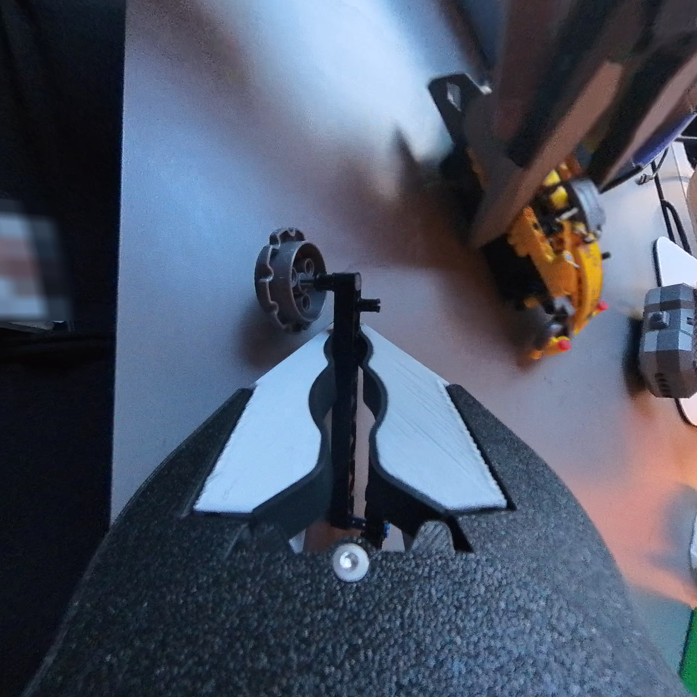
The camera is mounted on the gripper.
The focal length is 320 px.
the spot at [198, 339] observed depth: 12.6 centimeters.
the dark grey wheel at [290, 286] observed depth: 11.3 centimeters.
the thin black beam at [345, 390] observed depth: 12.6 centimeters.
the grey block at [670, 345] observed depth: 25.9 centimeters.
